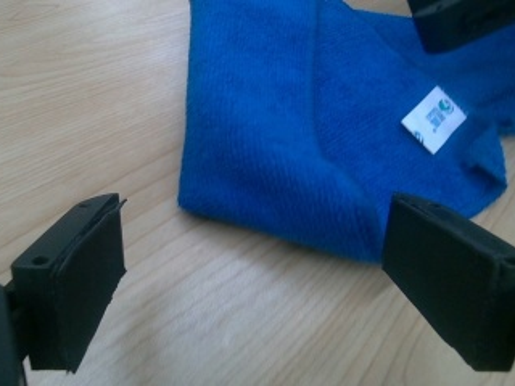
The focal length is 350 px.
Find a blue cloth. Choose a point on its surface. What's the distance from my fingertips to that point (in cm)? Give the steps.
Where the fingertips would meet: pixel (245, 216), depth ≈ 11.4 cm
Blue cloth: pixel (309, 81), depth ≈ 16.8 cm
Forward = object depth − fingertip depth = 16.8 − 11.4 = 5.4 cm
Right of the fingertips ≈ 3.5 cm
Down from the fingertips ≈ -6.1 cm
Distance = √(forward² + right² + down²) = √(5.4² + 3.5² + (-6.1)²) = 8.9 cm
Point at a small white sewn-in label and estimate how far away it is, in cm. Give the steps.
Pixel: (436, 116)
Opposite edges: (418, 104), (449, 134)
Size in pixels = √((449 − 418)² + (134 − 104)²) = 43 px
Real size ≈ 2.1 cm
Depth = focal length × real size / size in pixels = 350 × 2.1 / 43 = 17.1 cm
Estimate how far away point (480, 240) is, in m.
0.07
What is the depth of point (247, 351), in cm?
11.8
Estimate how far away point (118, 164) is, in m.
0.16
